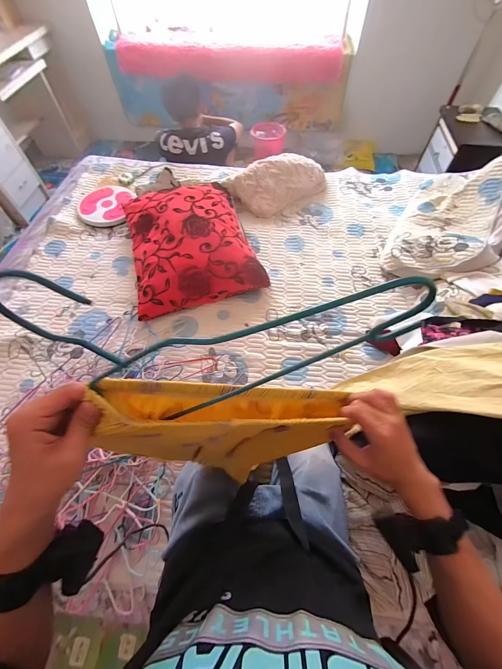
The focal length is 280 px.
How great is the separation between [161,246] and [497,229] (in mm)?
1243

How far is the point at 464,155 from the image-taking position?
4.911 feet

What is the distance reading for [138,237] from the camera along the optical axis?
1.073m

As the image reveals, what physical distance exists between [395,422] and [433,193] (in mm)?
1296

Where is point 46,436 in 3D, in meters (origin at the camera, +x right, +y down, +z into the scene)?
(-0.172, 0.086, 0.236)

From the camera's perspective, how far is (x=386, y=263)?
3.613 feet

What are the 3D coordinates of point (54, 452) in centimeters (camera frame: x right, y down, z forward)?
(-16.2, 9.7, 23.1)

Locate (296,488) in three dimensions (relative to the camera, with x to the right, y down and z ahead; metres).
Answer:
(0.093, 0.317, 0.577)

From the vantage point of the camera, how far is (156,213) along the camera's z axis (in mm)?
1066

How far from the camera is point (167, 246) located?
1.003m

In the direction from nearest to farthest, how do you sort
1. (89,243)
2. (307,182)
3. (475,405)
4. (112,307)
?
1. (475,405)
2. (112,307)
3. (89,243)
4. (307,182)

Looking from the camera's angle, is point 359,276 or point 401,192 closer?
point 359,276

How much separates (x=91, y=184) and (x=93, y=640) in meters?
1.792

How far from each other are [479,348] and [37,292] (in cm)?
133.6

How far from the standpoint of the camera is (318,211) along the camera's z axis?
1280 millimetres

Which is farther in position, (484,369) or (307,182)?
(307,182)

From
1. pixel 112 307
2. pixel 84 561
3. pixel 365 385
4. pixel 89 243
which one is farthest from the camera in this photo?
pixel 89 243

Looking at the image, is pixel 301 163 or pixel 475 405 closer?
pixel 475 405

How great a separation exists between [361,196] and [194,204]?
79.2 cm

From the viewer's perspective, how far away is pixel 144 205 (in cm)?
110.6

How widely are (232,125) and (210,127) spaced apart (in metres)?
0.139

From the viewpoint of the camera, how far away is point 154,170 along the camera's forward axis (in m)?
1.361

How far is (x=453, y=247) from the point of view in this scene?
3.227ft
